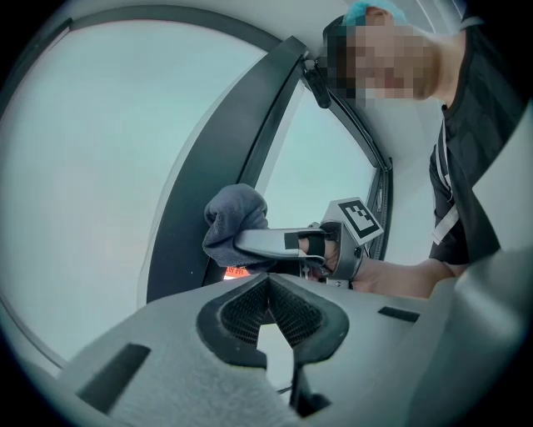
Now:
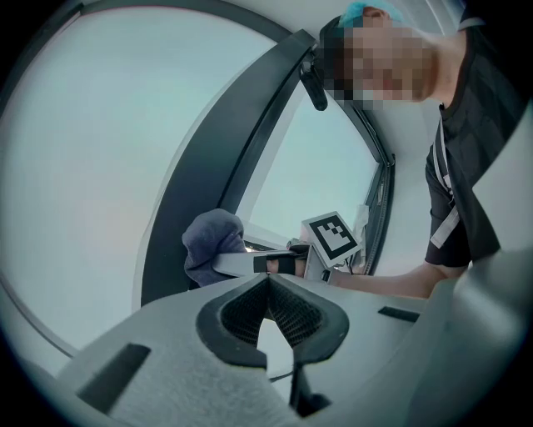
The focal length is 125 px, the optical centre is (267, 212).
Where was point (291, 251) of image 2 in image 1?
moved
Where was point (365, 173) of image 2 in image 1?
[362, 180]
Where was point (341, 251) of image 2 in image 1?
moved
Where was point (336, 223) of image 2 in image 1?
moved
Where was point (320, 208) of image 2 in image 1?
[319, 222]
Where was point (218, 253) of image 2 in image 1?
moved
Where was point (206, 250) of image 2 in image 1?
moved
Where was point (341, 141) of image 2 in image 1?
[338, 150]
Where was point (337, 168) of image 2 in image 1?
[335, 178]
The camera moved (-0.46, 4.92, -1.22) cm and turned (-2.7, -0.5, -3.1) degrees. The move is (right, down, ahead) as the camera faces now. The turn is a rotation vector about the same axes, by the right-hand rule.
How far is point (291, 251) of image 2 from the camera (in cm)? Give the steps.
Match in image 1: it moved, so can't triangulate
Depth by eye ~ 14.6 cm
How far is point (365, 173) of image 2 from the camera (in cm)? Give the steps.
Match in image 1: (362, 180)
Lens distortion: too large to triangulate
Depth by eye ~ 68.5 cm
